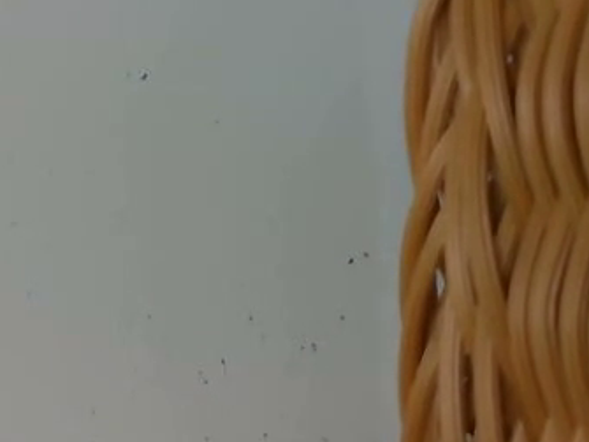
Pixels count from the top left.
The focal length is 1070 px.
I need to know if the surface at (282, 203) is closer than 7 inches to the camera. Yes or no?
No.
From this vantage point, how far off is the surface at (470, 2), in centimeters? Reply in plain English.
The estimated depth of the surface at (470, 2) from the camera is 12.3 centimeters.
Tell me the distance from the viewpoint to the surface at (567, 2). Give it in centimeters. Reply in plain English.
In camera coordinates, the surface at (567, 2) has a depth of 10.7 centimeters.
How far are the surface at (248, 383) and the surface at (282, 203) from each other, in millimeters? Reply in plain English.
From the surface at (248, 383) to the surface at (282, 203) it is 41 millimeters.
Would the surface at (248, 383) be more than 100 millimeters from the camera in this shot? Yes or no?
Yes.
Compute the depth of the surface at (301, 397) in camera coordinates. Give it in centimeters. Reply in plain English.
The surface at (301, 397) lies at roughly 24.5 centimeters from the camera.
